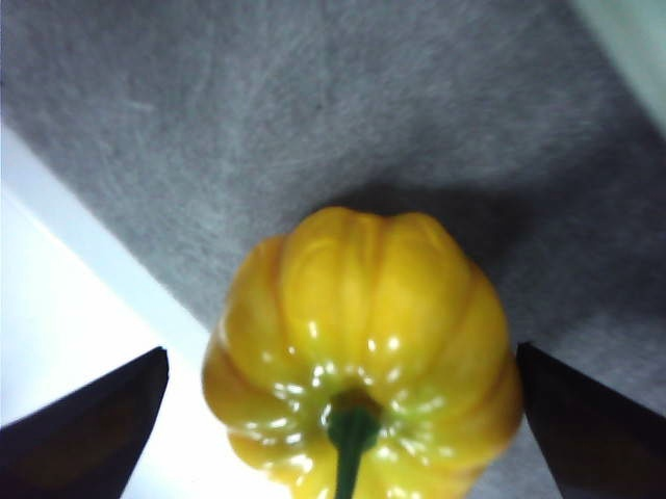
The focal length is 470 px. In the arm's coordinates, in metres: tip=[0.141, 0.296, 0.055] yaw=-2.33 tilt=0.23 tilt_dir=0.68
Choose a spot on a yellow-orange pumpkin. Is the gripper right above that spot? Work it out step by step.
Yellow-orange pumpkin: at (364, 342)
Where the gripper would land: (345, 360)
Error right in the image: about 0.008 m
Error up in the image: about 0.017 m
Image right, in the arm's axes = (cos(yaw), sin(yaw)) = (cos(-2.33), sin(-2.33)) = (-0.688, -0.725)
Image up, in the arm's axes = (-sin(yaw), cos(yaw)) = (0.725, -0.688)
Move = error right * image right + error up * image up = 0.008 * (-0.688, -0.725) + 0.017 * (0.725, -0.688) = (0.007, -0.017) m
Goal = tip + move = (0.141, 0.296) + (0.007, -0.017) = (0.148, 0.279) m
Length of the move = sqrt(0.007^2 + (-0.017)^2) = 0.018 m
Lined up (within 0.02 m)? 0.018 < 0.02, so yes
